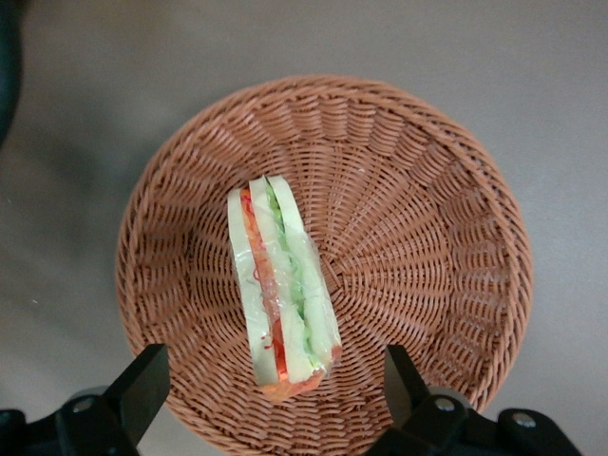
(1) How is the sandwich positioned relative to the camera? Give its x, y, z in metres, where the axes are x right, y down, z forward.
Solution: (-0.015, 0.036, 0.211)
